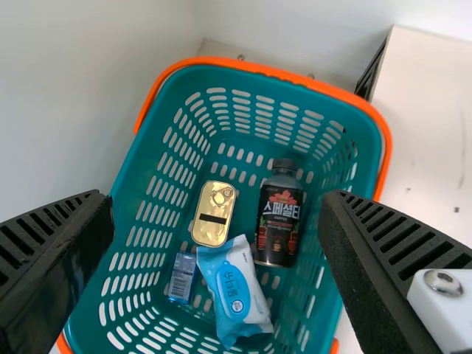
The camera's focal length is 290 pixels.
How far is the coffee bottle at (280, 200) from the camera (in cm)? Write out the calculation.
Actual size ≈ 16.1 cm
Edge pixels: (275, 266), (284, 159)
Apparent size = √((284 − 275)² + (266 − 159)²) = 107 px
Distance = focal length × actual size / apparent size = 290 × 16.1 / 107 = 43.6 cm
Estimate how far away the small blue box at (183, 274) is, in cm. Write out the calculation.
Actual size ≈ 7.4 cm
Edge pixels: (177, 301), (188, 254)
Apparent size = √((188 − 177)² + (301 − 254)²) = 48 px
Distance = focal length × actual size / apparent size = 290 × 7.4 / 48 = 44.7 cm
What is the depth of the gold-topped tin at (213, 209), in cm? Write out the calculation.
Actual size ≈ 10.1 cm
Edge pixels: (206, 245), (220, 181)
Apparent size = √((220 − 206)² + (245 − 181)²) = 66 px
Distance = focal length × actual size / apparent size = 290 × 10.1 / 66 = 44.4 cm
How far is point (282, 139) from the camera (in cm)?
47.5
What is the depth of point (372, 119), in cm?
31.5
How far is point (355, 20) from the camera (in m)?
0.402
